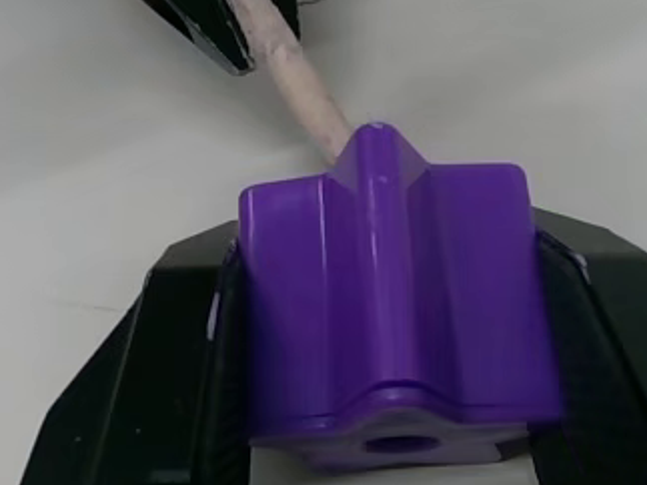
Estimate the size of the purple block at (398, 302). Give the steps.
Actual span ≈ 3.5 cm
Edges: (388, 128), (408, 464)
Apparent span = √((408 − 388)² + (464 − 128)²) = 337 px
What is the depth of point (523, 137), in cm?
10.8
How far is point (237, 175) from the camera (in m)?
0.113
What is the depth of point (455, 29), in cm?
11.9
